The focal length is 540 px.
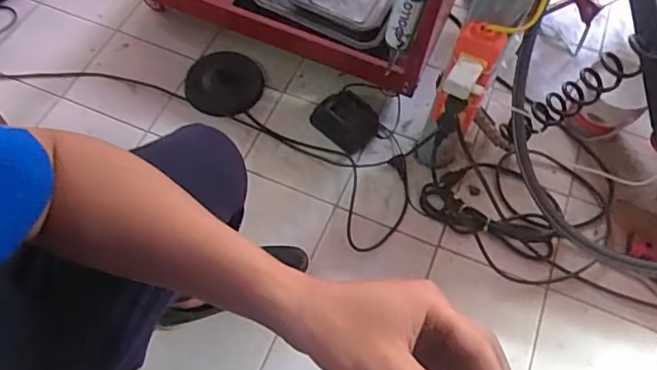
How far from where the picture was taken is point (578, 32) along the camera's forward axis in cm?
117.1

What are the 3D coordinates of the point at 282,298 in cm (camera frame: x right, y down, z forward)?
(-2.7, 6.6, 31.6)

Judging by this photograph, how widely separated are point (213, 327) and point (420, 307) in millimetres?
611

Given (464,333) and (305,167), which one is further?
(305,167)

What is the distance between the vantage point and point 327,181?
3.269 feet

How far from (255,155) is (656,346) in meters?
0.761

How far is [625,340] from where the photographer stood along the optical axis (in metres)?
0.910

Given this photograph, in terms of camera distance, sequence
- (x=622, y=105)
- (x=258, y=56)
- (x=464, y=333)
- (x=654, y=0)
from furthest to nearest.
(x=258, y=56), (x=622, y=105), (x=654, y=0), (x=464, y=333)

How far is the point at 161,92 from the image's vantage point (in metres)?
1.037

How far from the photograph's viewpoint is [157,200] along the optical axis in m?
0.368

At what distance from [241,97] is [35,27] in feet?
1.456

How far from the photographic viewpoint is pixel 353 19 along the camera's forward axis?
1.061 metres

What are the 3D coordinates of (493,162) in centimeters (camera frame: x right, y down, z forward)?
(32.1, -4.4, 105.4)

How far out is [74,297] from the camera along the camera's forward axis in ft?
1.448

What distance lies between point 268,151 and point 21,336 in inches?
24.21

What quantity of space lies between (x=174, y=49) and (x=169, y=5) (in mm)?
86

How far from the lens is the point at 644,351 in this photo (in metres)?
0.902

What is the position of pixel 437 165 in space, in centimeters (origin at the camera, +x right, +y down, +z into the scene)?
(20.7, -3.8, 103.0)

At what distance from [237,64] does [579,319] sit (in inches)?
30.38

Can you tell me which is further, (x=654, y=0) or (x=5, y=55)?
(x=5, y=55)

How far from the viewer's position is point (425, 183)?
40.14 inches

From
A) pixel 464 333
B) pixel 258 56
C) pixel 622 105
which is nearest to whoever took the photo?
pixel 464 333

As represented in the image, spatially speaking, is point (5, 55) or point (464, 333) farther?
point (5, 55)
